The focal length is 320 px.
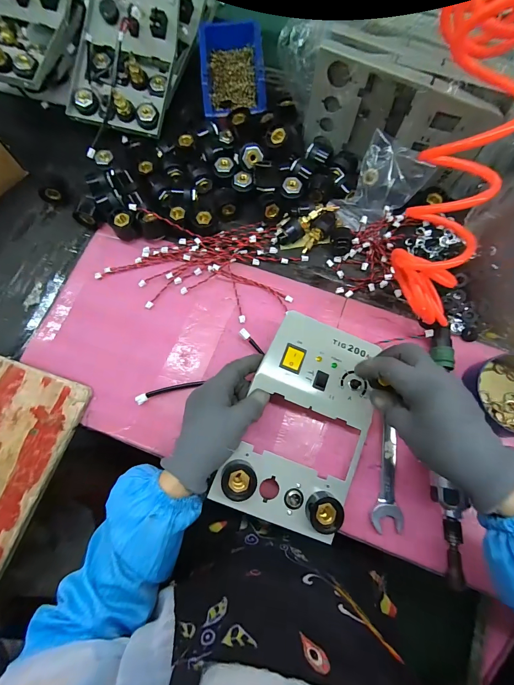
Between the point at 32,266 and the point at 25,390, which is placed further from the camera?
the point at 32,266

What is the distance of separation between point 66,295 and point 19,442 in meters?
0.205

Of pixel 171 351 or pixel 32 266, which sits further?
pixel 32 266

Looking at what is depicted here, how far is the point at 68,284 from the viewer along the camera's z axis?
0.468 m

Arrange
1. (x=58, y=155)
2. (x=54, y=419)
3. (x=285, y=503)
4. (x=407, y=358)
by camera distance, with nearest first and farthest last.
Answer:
(x=407, y=358), (x=285, y=503), (x=54, y=419), (x=58, y=155)

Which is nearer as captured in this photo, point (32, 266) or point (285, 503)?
point (285, 503)

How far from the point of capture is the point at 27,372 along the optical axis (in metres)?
0.414

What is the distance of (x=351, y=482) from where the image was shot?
1.208 ft

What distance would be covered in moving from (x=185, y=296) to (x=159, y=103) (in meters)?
0.342

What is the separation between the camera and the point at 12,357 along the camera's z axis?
1.431 ft

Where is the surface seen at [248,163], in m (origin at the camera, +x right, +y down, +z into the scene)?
(-0.012, -0.261, 0.462)

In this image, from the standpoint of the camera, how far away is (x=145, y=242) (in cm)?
47.5

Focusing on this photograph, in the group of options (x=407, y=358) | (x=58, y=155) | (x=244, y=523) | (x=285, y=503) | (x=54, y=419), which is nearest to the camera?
(x=407, y=358)

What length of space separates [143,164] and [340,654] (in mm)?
612

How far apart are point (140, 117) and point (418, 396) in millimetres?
577

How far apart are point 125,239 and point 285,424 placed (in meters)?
0.353

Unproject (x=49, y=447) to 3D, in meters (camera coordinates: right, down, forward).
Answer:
(-0.256, 0.130, 0.391)

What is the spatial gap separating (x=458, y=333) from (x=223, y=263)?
0.340 metres

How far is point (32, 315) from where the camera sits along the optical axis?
0.459 metres

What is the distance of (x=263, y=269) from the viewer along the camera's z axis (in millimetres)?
465

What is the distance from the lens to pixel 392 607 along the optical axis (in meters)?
0.451

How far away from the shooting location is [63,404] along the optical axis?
402mm

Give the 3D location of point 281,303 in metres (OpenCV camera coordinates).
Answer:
(0.034, -0.054, 0.442)
